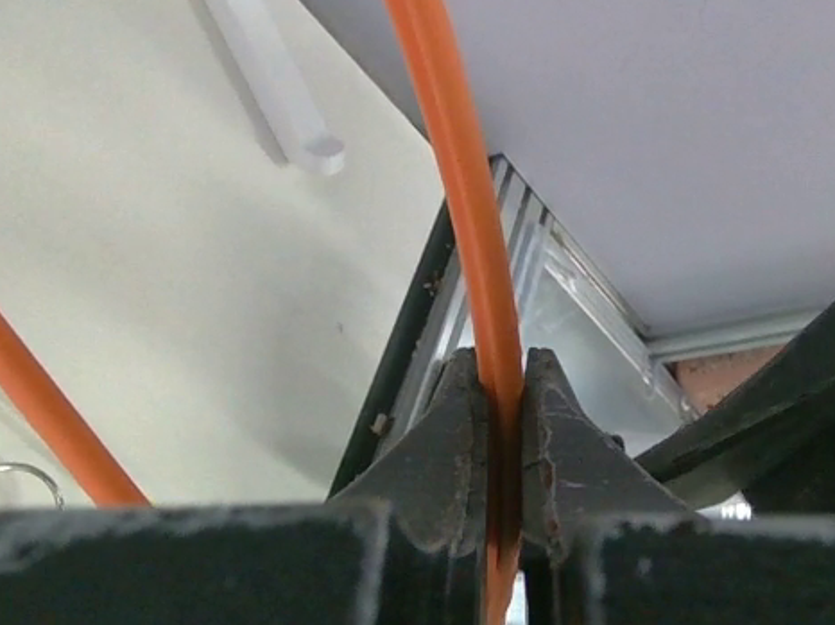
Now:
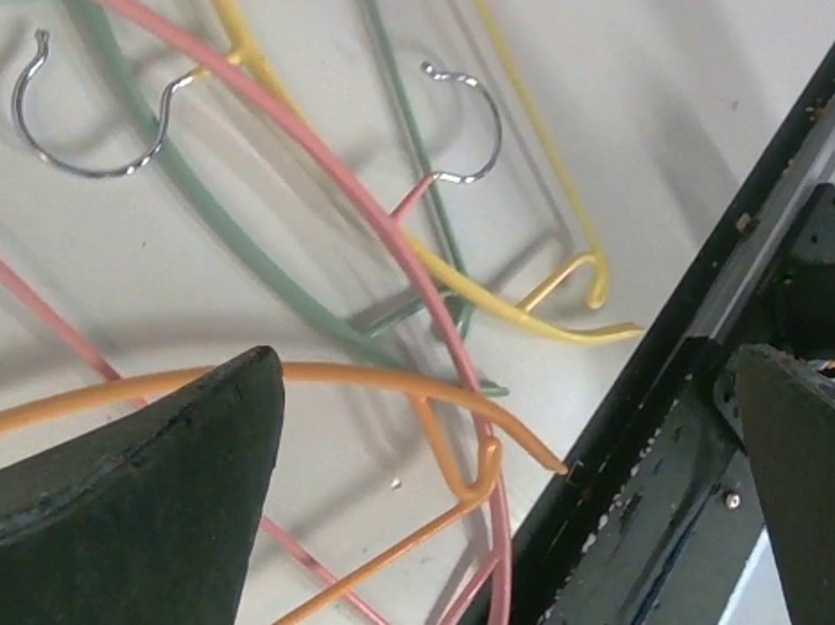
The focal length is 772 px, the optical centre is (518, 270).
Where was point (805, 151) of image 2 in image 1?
[430, 328]
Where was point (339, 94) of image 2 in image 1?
out of view
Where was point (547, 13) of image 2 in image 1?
[104, 336]
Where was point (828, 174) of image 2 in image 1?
[455, 343]
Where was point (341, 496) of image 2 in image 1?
out of view
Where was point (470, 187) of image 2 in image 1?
hidden
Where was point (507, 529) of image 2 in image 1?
out of view
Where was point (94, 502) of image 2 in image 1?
on the gripper
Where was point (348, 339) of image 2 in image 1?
out of view
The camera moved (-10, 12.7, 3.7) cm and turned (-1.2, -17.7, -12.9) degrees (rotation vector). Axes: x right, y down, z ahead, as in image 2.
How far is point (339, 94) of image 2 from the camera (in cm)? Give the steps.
Match in image 1: out of view, so can't triangulate
Depth ≈ 33.2 cm
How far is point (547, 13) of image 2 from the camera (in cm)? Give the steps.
Match in image 1: (104, 336)
Lens distortion: small
Without the rotation = (104, 336) rotated by (1.2, 17.7, 12.9) degrees = (371, 255)
Shift in y = 255 - 13 = 242 px
Pixels from centre = 255 - 270 = -15 px
Depth = (focal length * move down - pixels from centre * move ahead) / shift = (772 * 12.7 - (-15) * 3.7) / 242 = (9804.4 - (-55.5)) / 242 = 9859.9 / 242 = 40.7 cm
